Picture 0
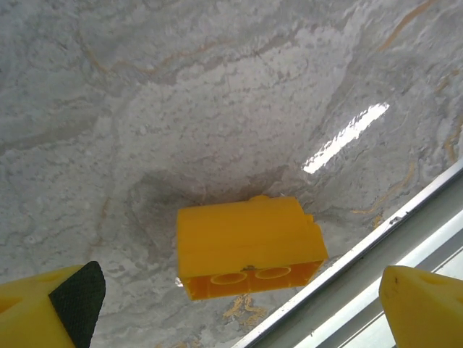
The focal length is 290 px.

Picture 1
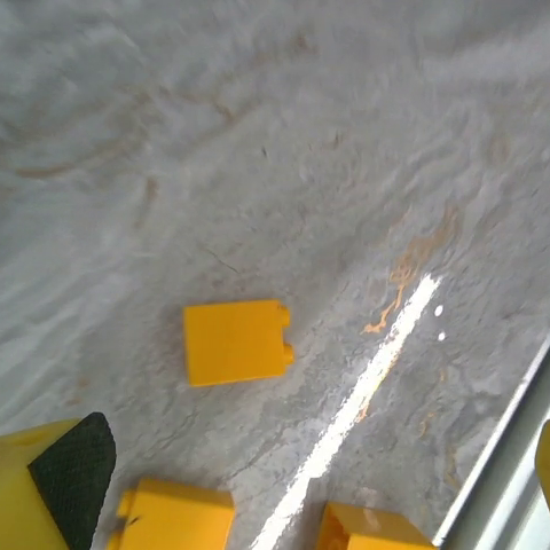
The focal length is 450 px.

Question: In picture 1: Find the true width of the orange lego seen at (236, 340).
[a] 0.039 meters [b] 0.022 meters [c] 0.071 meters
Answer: a

